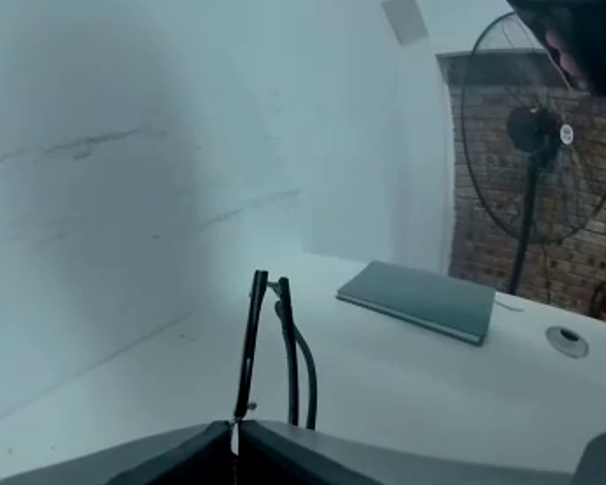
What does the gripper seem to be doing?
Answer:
Reaching over a white desk
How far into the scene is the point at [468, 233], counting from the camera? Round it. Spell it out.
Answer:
Fifty-seven inches.
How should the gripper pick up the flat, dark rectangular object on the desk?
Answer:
Grip it firmly by one edge and keep it level as it is lifted.
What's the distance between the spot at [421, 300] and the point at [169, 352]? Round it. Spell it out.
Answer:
Fourteen inches.
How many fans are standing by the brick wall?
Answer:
Just one
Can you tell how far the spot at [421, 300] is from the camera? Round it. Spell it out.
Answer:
Fifteen inches.
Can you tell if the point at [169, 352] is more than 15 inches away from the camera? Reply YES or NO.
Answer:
NO.
